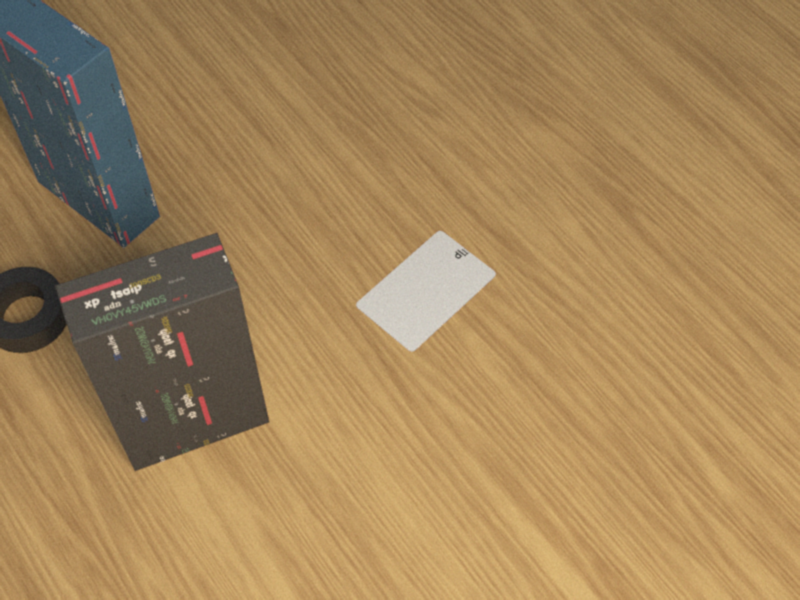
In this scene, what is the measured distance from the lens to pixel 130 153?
2.591 feet

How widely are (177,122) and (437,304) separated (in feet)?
0.827

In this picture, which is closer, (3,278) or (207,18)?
(3,278)

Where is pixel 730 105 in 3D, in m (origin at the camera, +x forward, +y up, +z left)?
(0.912, 0.147, -0.250)

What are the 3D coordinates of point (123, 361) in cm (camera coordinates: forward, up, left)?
(65.0, -3.3, 14.9)

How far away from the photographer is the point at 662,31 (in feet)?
3.125

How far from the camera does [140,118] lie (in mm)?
909

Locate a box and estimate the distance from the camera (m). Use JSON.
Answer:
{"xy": [167, 350], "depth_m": 0.658}

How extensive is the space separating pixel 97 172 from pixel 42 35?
9.6cm

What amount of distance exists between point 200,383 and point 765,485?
35.4 cm

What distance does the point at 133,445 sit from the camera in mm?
730

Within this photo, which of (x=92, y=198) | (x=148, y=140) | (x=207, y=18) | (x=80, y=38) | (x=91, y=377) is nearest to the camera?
(x=91, y=377)

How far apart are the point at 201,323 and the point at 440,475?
19.6cm

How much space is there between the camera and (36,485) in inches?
29.70

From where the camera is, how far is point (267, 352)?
0.803 m

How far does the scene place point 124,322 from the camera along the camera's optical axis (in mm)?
624

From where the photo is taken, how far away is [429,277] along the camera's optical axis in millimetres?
832

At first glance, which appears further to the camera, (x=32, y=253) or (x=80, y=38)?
(x=32, y=253)
